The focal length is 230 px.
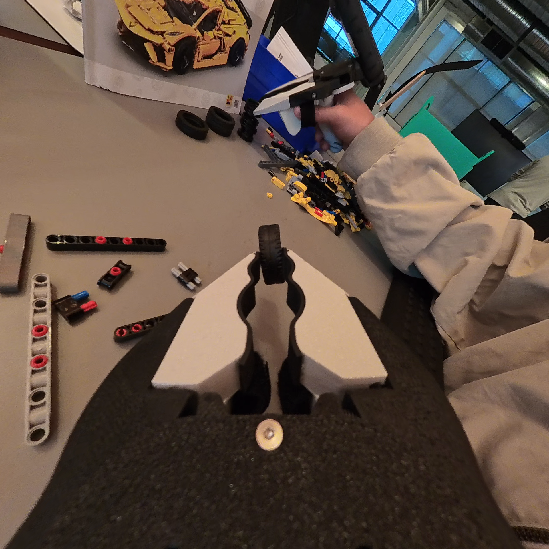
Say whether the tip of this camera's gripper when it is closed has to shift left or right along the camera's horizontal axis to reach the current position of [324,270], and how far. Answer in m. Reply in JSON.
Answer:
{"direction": "right", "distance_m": 0.067}

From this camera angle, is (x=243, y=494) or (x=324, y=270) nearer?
(x=243, y=494)

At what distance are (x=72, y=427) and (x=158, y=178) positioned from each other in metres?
0.216

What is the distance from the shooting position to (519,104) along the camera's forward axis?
452.3cm

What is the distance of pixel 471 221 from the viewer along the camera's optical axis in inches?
11.89

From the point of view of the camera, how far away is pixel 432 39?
475.5 cm

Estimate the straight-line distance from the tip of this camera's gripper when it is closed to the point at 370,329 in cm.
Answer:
8.6

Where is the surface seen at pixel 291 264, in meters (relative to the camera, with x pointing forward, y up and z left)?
(0.120, 0.005, -0.009)

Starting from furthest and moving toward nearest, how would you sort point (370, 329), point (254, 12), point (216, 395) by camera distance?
point (254, 12) > point (370, 329) > point (216, 395)

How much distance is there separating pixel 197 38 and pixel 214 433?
44.9cm

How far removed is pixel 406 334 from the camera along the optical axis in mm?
287

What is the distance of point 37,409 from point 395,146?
43.5 cm

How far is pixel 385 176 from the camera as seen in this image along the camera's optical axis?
32.9 cm

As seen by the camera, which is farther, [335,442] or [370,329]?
[370,329]

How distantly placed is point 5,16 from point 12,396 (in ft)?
1.329

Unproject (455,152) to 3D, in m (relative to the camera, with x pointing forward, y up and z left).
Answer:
(1.127, 0.598, -0.883)

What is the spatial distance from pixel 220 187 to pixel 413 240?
27.9 cm

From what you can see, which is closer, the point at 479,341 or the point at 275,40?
the point at 479,341

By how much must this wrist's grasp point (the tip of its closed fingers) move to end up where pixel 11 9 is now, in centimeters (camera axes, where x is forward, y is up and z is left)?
(11.1, 29.0, 30.2)

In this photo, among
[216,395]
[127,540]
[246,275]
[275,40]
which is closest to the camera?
[127,540]

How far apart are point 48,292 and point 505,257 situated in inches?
18.33

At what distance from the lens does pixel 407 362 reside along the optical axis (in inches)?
2.74

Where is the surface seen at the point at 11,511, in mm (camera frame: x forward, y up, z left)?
(91, -93, 104)

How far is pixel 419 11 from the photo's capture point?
446.9cm

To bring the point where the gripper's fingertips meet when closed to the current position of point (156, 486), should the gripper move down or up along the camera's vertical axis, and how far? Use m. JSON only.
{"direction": "down", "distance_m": 0.054}

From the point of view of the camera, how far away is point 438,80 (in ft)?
16.331

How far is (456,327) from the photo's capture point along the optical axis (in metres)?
0.321
